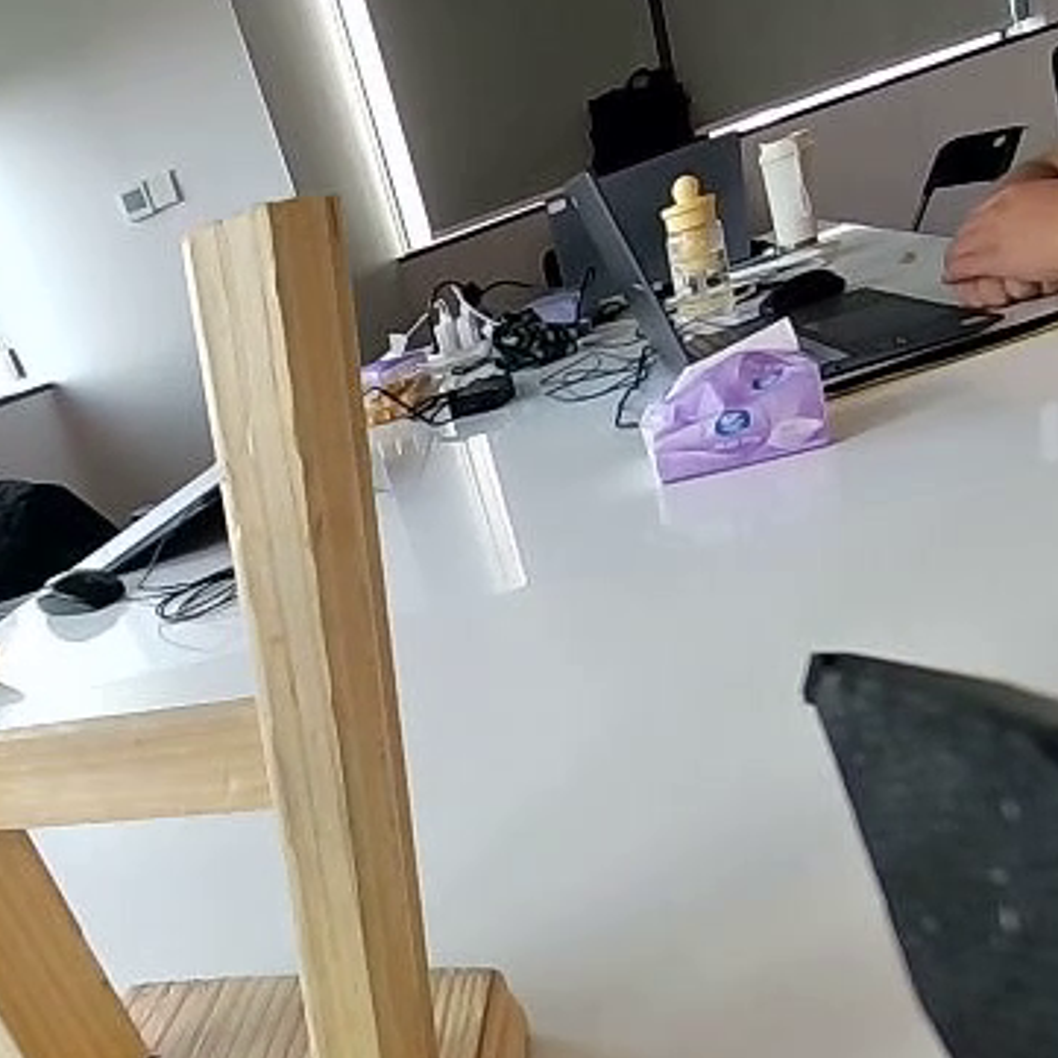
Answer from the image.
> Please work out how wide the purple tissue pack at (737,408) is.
84 mm.
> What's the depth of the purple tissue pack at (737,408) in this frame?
638 mm.
